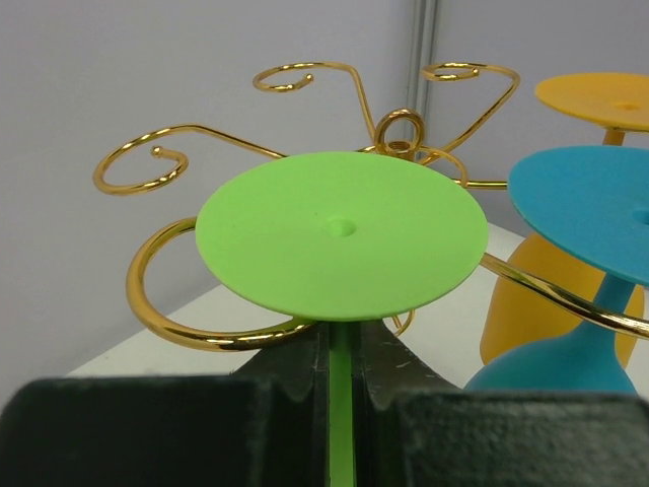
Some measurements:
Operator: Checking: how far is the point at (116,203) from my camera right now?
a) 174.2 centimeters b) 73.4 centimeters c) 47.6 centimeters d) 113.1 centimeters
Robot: c)
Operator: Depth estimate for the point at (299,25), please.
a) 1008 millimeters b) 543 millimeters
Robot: b)
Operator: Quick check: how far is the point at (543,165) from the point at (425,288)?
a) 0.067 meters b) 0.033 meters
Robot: a)
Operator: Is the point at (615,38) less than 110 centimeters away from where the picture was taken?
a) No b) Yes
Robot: b)
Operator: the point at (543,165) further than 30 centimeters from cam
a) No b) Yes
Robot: a)
